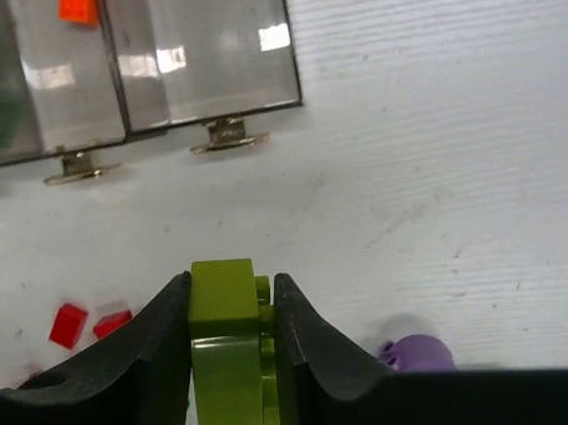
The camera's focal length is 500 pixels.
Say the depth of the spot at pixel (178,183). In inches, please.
11.1 inches

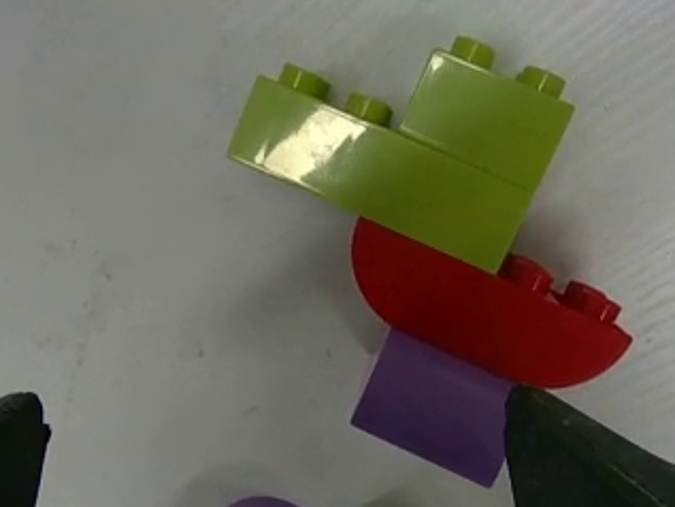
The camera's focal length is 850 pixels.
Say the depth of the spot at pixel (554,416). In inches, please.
4.9 inches

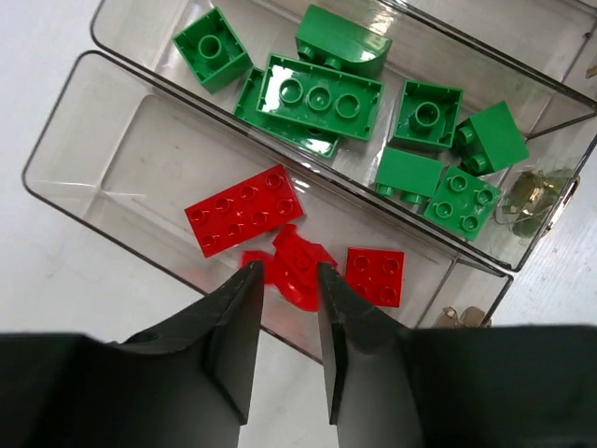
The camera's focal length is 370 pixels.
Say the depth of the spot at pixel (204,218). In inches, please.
8.2 inches

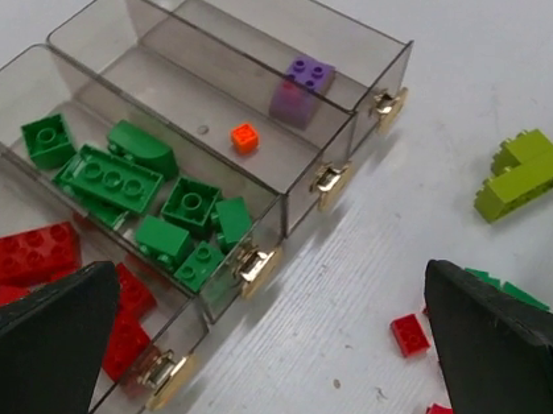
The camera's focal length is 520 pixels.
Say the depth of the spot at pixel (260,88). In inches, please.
15.5 inches

